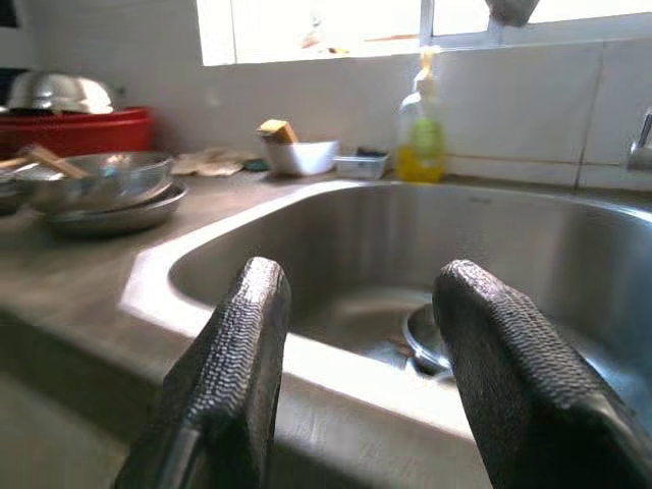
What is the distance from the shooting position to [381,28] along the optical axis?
2.547ft

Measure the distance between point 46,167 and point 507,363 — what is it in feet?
1.658

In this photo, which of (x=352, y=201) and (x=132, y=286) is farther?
(x=352, y=201)

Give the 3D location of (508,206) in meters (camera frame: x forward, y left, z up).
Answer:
(0.576, -0.255, 0.045)

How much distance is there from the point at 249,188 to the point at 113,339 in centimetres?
40.1

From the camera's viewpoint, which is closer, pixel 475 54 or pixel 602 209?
pixel 602 209

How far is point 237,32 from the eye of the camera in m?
0.915

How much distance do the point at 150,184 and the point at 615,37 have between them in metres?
0.607

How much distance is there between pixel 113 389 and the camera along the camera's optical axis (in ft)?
0.758

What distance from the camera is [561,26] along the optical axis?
0.579 meters

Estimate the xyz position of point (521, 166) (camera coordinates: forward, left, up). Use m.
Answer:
(0.609, -0.288, 0.106)

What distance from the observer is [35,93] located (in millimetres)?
762

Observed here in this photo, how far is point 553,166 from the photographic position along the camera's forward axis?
0.588 meters

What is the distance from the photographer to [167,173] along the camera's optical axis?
436mm

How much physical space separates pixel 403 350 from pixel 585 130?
38.4 cm

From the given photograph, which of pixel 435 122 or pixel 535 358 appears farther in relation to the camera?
pixel 435 122

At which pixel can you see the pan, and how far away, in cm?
[427, 340], 56.7 cm

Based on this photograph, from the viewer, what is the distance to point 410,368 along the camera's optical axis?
528 mm
